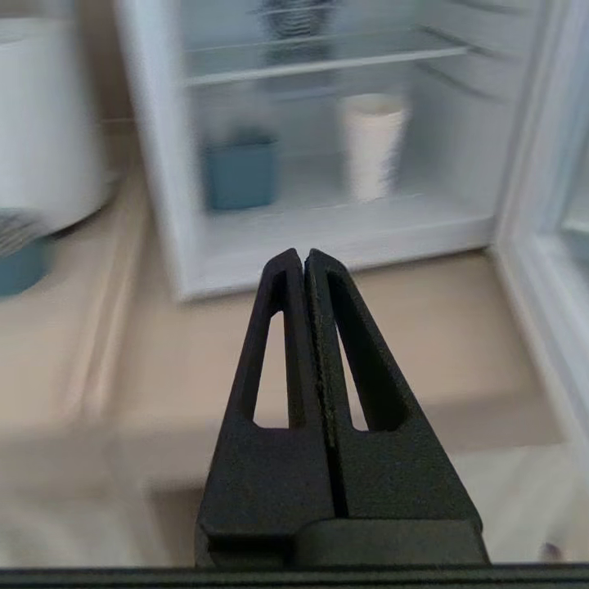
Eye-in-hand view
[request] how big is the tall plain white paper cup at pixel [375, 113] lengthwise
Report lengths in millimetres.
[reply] 111
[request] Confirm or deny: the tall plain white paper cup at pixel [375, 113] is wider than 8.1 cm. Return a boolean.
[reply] false
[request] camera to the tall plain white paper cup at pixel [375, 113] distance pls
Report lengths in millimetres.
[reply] 549
